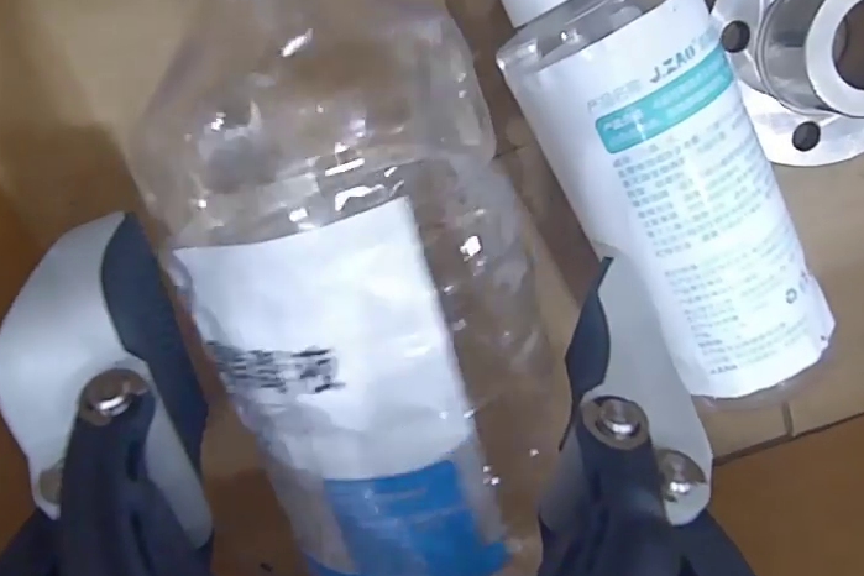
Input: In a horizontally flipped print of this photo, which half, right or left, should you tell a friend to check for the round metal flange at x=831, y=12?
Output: left
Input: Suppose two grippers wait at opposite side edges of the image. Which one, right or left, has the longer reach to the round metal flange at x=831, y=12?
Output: left
